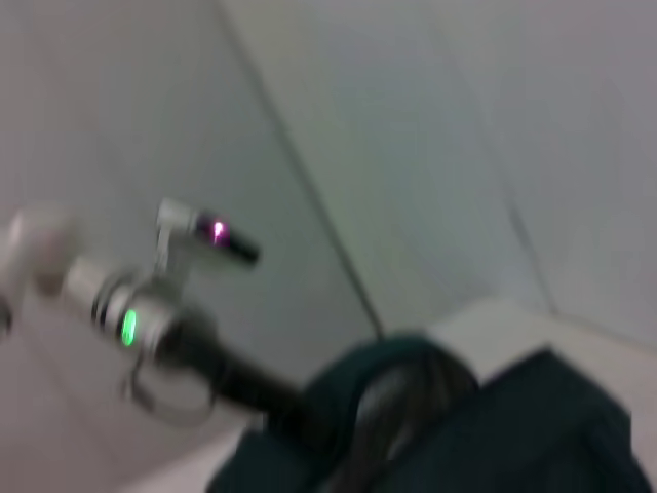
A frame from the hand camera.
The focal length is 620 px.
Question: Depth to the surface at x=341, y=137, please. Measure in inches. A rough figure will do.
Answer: I'd say 44 in.

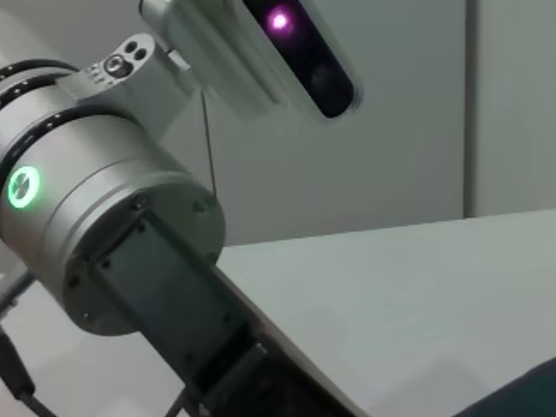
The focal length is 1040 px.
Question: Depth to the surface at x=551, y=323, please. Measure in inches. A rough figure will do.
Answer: I'd say 24 in.

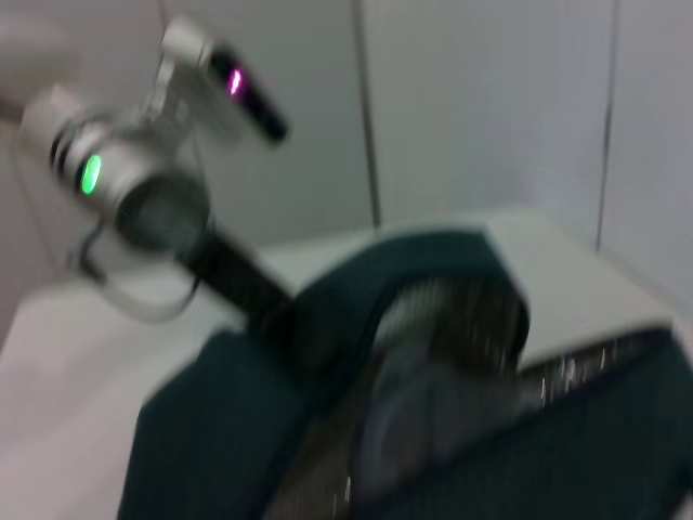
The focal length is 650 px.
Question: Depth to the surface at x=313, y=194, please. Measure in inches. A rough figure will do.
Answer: I'd say 61 in.

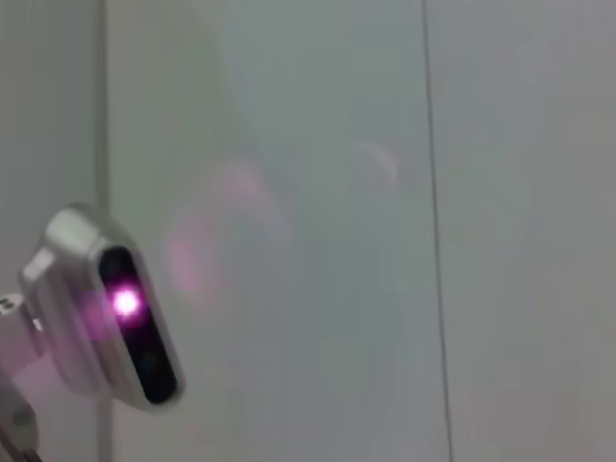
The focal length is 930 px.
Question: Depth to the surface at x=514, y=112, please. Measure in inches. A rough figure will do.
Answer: I'd say 24 in.

